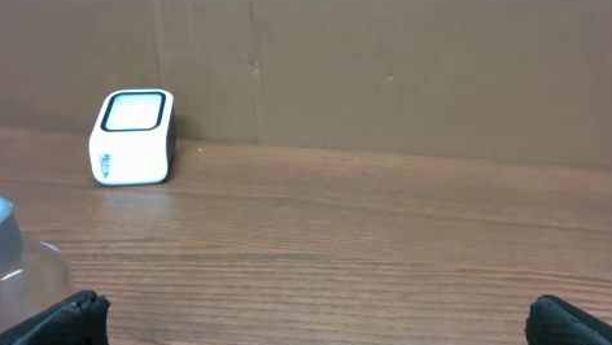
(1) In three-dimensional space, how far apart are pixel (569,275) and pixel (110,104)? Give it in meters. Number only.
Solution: 0.561
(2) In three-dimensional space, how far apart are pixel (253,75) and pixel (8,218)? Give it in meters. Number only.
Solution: 0.456
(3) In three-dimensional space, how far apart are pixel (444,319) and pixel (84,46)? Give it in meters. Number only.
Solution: 0.612
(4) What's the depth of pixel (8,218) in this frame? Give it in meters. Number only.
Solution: 0.185
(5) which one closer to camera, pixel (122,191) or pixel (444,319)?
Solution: pixel (444,319)
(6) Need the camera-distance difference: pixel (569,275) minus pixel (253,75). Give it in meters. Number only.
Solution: -0.231
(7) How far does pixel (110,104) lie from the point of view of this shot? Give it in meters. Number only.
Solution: 0.558
